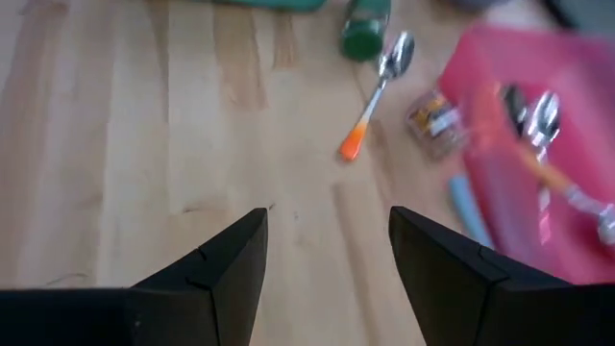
Side of the orange-tipped spoon at (394,61) with respect to the end effector: left or right?
A. right
B. left
Answer:
A
Is the small jar at (361,42) on the gripper's right or left side?
A. right
B. left
Answer:
A
Which way, up or down in its own camera frame, should the end effector shift to point directly at the orange-tipped spoon at (394,61)?
A. down
B. up
Answer:
B
The orange-tipped spoon at (394,61): still ahead of the fingertips after they advance 600 mm in the direction they face?
A. No
B. Yes
Answer:
A
In the wrist cam, what up/down offset separates the end effector's pointing axis from the small jar at (361,42)?
A. 66 mm up
B. 66 mm down
Answer:
A
